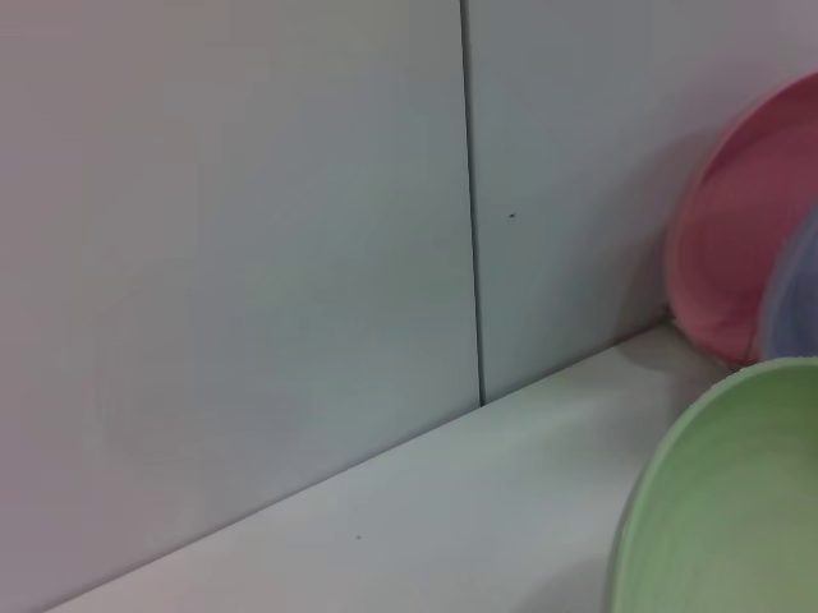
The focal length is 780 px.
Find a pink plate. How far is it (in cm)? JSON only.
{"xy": [741, 242], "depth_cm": 51.9}
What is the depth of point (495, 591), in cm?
41.8
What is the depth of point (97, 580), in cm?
44.1
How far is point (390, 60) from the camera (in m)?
0.377
